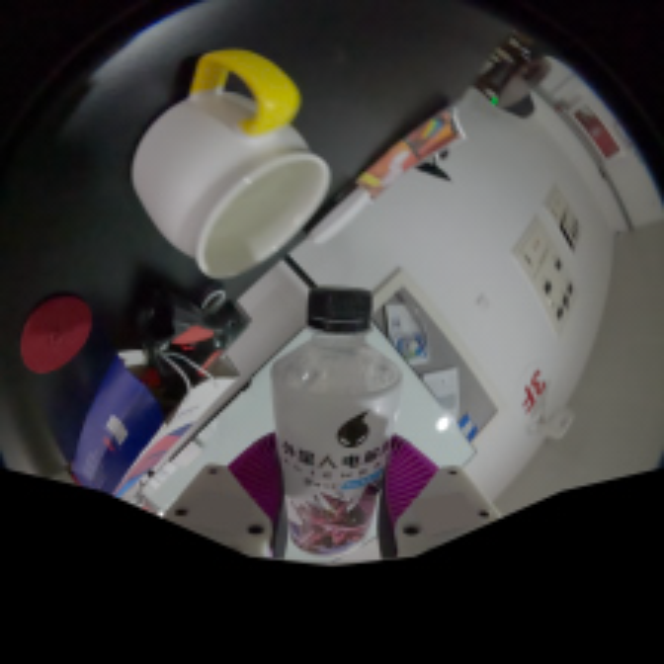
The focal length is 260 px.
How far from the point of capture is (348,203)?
396 millimetres

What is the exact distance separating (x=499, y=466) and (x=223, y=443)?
169.4 cm

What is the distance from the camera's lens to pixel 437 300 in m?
1.24

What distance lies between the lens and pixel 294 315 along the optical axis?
3.765 ft

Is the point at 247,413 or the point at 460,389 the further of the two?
the point at 460,389

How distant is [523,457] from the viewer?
1324 millimetres

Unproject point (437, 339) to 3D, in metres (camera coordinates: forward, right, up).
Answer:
(1.221, 0.522, -0.041)

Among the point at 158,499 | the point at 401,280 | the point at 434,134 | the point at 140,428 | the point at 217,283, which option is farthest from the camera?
the point at 401,280

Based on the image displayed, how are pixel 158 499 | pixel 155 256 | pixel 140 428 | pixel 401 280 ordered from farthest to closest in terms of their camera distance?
pixel 401 280 > pixel 158 499 > pixel 140 428 > pixel 155 256

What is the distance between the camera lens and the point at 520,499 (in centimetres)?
116.0

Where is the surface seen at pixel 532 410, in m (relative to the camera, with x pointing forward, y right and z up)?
(1.317, 1.378, -0.548)

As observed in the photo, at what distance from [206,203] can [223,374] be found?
16.93 inches

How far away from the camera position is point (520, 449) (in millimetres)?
1317

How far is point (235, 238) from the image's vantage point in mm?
133

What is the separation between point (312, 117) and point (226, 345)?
337mm

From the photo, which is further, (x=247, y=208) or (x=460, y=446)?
(x=460, y=446)

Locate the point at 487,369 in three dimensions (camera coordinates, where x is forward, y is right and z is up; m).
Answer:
(1.271, 0.879, -0.214)

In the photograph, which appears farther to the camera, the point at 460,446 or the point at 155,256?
the point at 460,446

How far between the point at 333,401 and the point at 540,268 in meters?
1.94

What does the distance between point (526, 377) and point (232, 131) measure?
1.82m

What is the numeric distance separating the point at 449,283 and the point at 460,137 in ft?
3.07

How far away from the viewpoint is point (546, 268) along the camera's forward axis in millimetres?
1314

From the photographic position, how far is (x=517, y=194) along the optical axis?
1290mm
